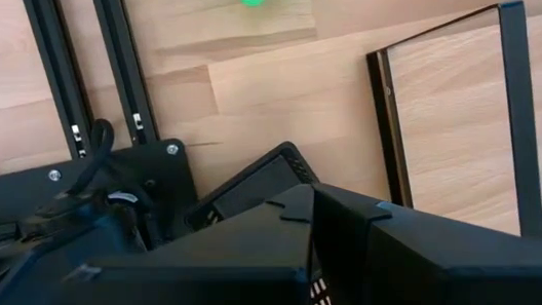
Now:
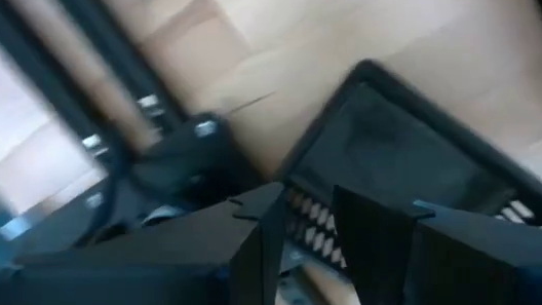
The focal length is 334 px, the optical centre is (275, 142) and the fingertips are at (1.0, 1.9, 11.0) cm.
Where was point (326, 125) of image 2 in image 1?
[247, 177]
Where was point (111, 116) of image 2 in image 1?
[98, 116]
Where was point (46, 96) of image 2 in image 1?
[56, 81]
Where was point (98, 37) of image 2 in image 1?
[120, 62]
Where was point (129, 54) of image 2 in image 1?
[138, 81]
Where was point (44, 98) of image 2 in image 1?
[54, 81]
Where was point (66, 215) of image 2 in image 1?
[15, 181]
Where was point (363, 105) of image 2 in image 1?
[276, 170]
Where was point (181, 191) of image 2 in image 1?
[140, 187]
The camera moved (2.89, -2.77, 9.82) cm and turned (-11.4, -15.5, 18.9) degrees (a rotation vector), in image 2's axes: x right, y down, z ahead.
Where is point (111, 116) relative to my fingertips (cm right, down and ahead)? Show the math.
In image 1: (98, 116)
Lens distortion: small
Without the rotation = (98, 116) rotated by (11.4, 15.5, -18.9) degrees = (189, 95)
Disparity in x = 189 − 111 = 78 px
Pixels from centre = 189 − 275 = -86 px
Depth = (focal length × move right − pixels from centre × move ahead) ÷ disparity = (334 × 2.89 − (-86) × 9.82) ÷ 78 = (965.26 − (-844.52)) ÷ 78 = 1809.78 ÷ 78 = 23.2 cm
Right of the camera = (x − centre x) × depth ÷ focal length = (111 − 275) × 23.2 ÷ 334 = -11.4 cm
Down from the camera = (y − centre y) × depth ÷ focal length = (116 − 142) × 23.2 ÷ 334 = -1.8 cm
From the fingertips = (right, down, depth) − fingertips = (-11.4, -1.8, 23.2) − (1.0, 1.9, 11.0) = (-12.4, -3.7, 12.2) cm
Between the fingers? no
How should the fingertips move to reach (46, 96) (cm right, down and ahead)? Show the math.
In image 1: (56, 81)
Lens distortion: small
Without the rotation = (56, 81) rotated by (11.4, 15.5, -18.9) degrees = (145, 78)
Disparity in x = 145 − 46 = 99 px
Pixels from centre = 145 − 275 = -130 px
Depth = (focal length × move right − pixels from centre × move ahead) ÷ disparity = (334 × 2.89 − (-130) × 9.82) ÷ 99 = (965.26 − (-1276.6)) ÷ 99 = 2241.86 ÷ 99 = 22.6 cm
Right of the camera ≈ -15.7 cm
Down from the camera ≈ -3.2 cm
From the fingertips = (right, down, depth) − fingertips = (-15.7, -3.2, 22.6) − (1.0, 1.9, 11.0) = (-16.7, -5.1, 11.6) cm
Between the fingers? no
